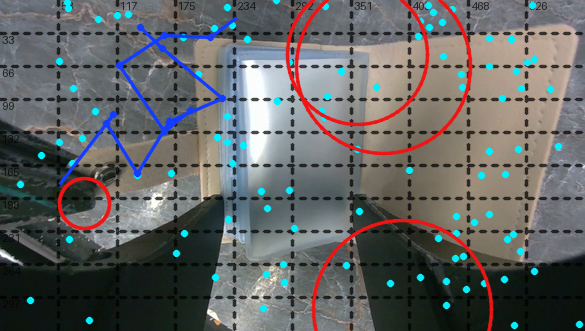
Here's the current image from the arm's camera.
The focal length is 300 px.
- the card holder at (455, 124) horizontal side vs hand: Right
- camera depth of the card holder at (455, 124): 4 inches
